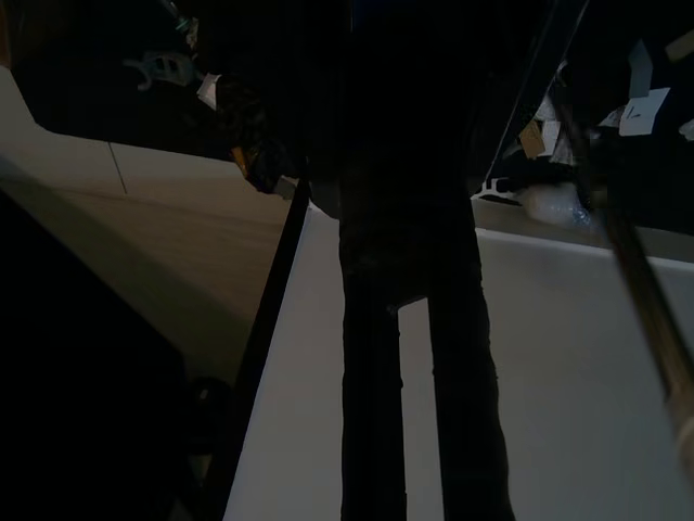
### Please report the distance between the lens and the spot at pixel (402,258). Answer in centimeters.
It's roughly 6.6 centimeters from the lens.

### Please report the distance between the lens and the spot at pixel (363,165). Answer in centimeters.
It's roughly 6.9 centimeters from the lens.

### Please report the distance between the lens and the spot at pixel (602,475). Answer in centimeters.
It's roughly 41.3 centimeters from the lens.

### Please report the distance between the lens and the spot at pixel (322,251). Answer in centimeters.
It's roughly 55.3 centimeters from the lens.

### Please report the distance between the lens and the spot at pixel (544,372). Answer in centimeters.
It's roughly 47.6 centimeters from the lens.

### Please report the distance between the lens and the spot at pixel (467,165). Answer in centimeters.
It's roughly 7.0 centimeters from the lens.

